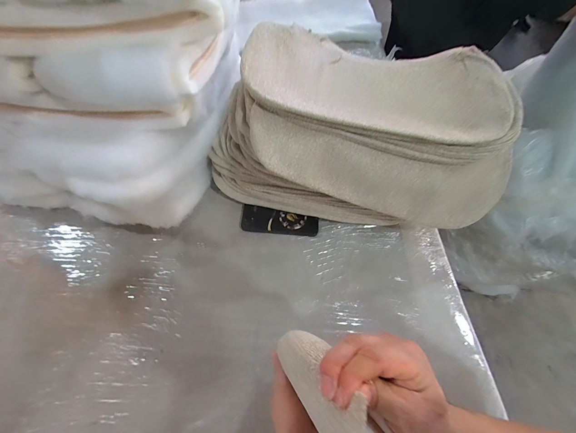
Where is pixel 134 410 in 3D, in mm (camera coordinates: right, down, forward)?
(-237, 300, 403)

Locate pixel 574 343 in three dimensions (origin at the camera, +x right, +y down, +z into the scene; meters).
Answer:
(1.240, 0.548, 1.127)

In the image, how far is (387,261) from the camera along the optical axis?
544mm

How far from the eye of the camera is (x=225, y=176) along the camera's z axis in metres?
0.548

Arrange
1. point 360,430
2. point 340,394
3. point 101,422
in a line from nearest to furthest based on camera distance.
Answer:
1. point 360,430
2. point 340,394
3. point 101,422

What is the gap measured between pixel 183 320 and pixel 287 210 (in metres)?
0.289

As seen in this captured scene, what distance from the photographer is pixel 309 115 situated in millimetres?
384

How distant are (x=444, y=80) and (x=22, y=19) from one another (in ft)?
2.030

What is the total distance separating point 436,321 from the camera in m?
0.490

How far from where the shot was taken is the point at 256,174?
490 mm

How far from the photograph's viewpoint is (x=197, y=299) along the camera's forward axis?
49.5 centimetres

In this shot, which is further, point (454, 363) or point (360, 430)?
point (454, 363)

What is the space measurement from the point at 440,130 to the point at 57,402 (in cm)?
74.7

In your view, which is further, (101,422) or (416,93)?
(416,93)

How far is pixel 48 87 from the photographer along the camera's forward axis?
335 mm

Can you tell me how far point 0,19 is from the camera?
276mm

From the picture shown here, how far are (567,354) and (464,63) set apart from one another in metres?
1.390

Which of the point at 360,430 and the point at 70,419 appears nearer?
the point at 360,430

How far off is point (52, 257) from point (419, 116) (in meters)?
0.742

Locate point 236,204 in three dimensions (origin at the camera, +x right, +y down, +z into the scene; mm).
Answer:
(-116, -26, 589)

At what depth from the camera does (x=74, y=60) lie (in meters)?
0.308

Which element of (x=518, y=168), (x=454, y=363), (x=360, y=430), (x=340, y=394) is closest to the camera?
(x=360, y=430)

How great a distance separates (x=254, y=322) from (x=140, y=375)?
198mm
